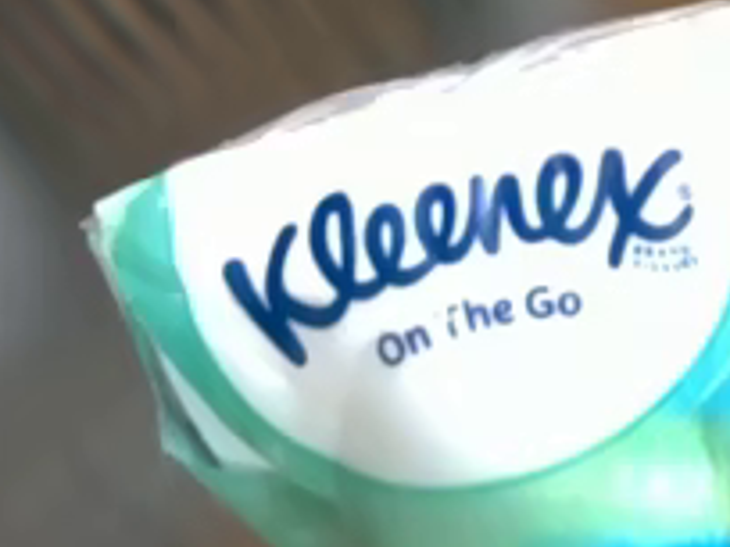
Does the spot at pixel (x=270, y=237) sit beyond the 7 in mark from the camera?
Nope
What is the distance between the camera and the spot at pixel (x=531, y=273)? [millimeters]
About 74 mm
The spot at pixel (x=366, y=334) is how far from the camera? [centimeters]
About 7.5 cm
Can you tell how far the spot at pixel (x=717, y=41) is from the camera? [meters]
About 0.077 m
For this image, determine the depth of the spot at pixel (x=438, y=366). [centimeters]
About 7.3 cm
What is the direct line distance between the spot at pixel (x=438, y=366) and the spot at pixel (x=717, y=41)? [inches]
About 1.2 in
